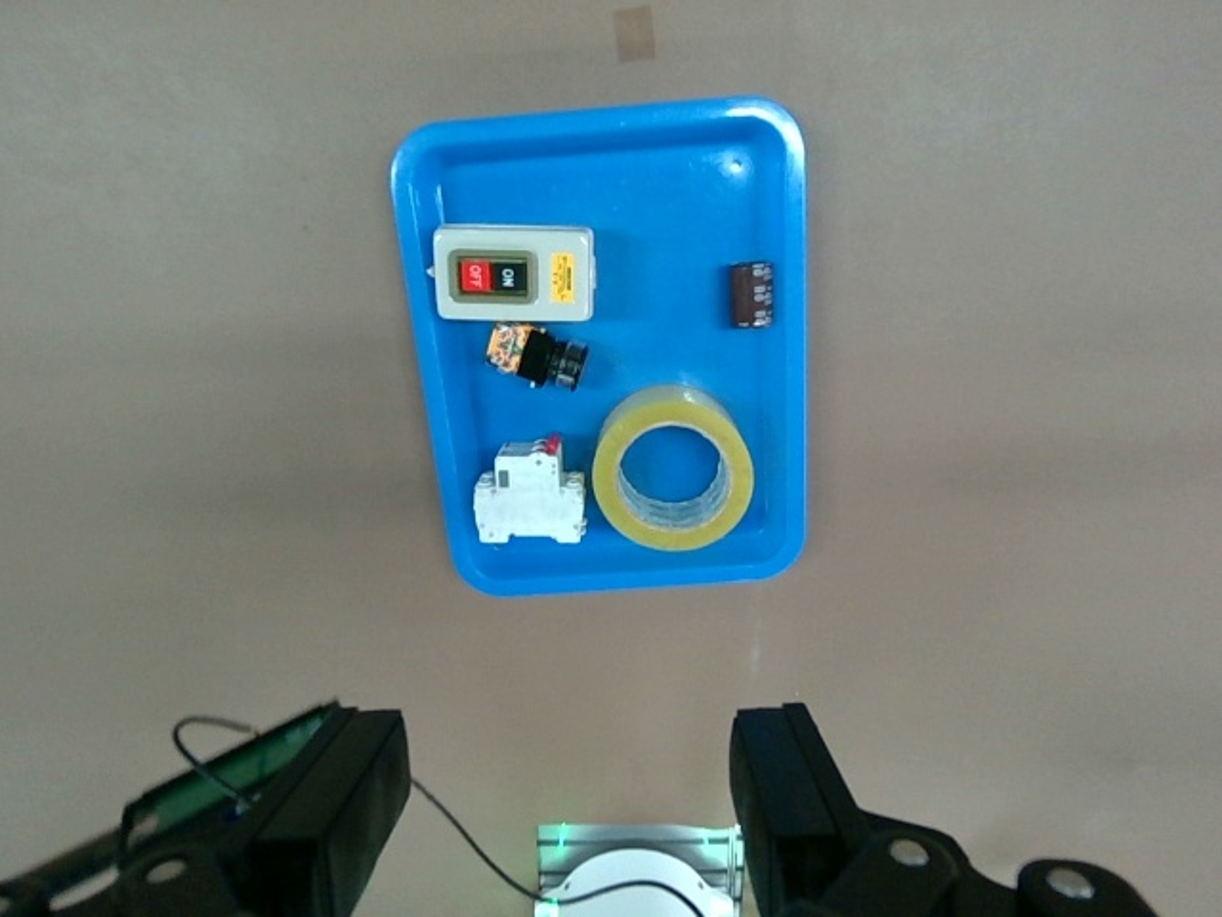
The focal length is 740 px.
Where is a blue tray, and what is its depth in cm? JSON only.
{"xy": [690, 190], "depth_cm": 49.7}
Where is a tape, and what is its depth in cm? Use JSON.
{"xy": [701, 520], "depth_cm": 53.1}
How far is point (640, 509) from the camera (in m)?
0.54
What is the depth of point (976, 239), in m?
0.51
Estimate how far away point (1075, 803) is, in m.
0.67
